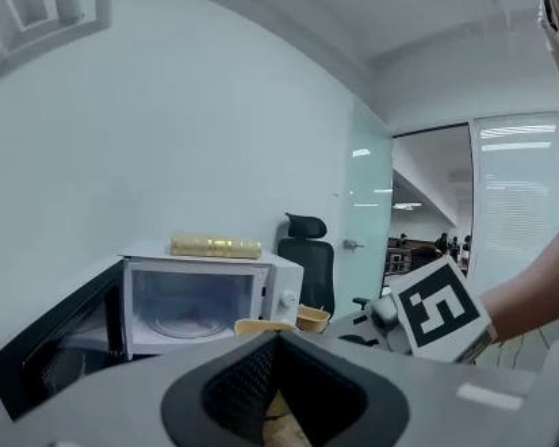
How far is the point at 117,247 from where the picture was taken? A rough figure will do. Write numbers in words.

seventy-nine centimetres

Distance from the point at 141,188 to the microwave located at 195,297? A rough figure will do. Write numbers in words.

sixty centimetres

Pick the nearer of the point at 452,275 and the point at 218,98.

the point at 452,275

